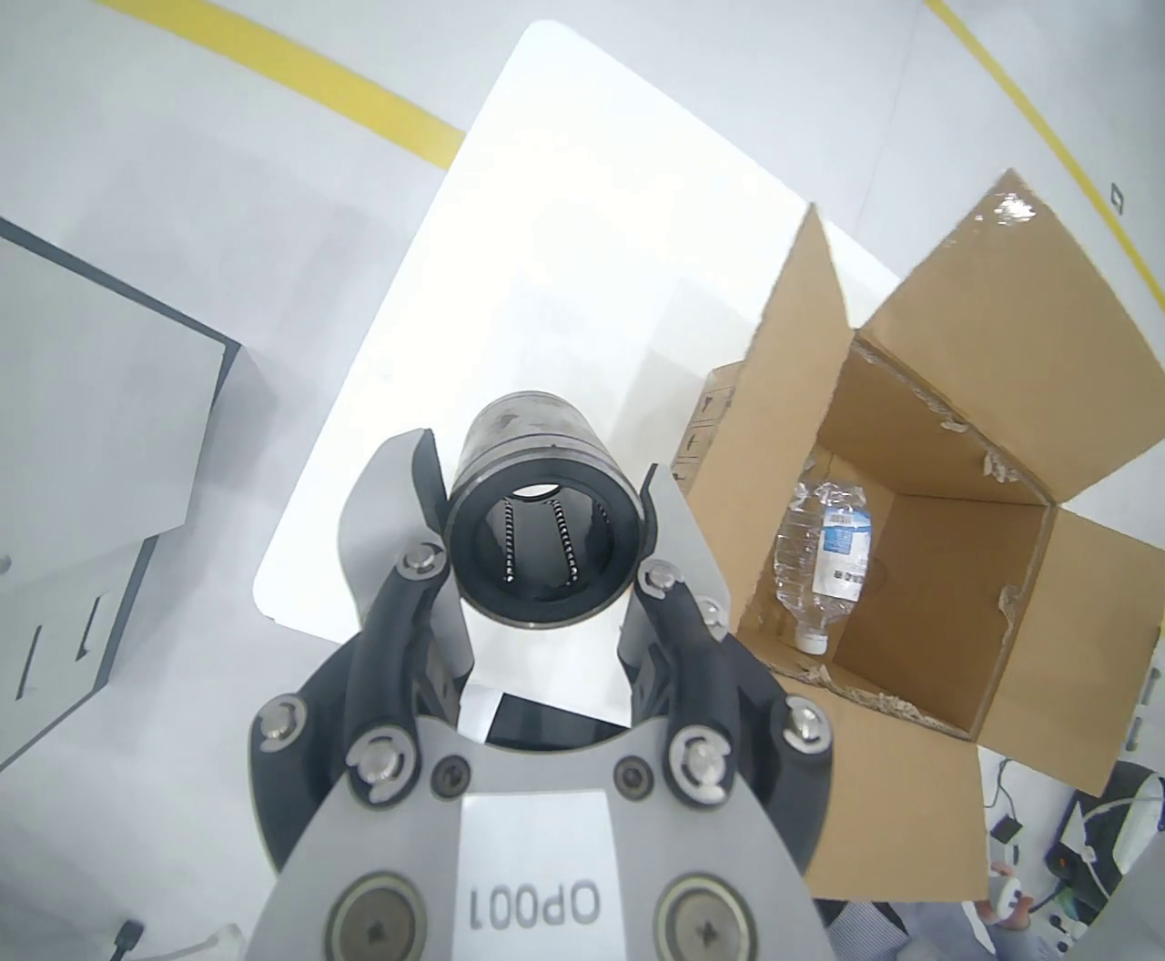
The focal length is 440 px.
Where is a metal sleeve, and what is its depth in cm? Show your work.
Position in the image: (537, 455)
Edge pixels: (451, 487), (644, 544)
Span in the image = sqrt((644 - 451)^2 + (544 - 487)^2) = 201 px
Physical span ≈ 4.8 cm
Distance = focal length * physical span / span in the image = 440 * 4.8 / 201 = 10.5 cm
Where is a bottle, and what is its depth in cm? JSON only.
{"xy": [824, 556], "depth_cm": 43.0}
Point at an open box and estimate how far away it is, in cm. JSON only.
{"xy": [919, 428], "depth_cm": 35.5}
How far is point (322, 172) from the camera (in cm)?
85.8
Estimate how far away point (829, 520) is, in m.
0.426
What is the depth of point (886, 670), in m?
0.444
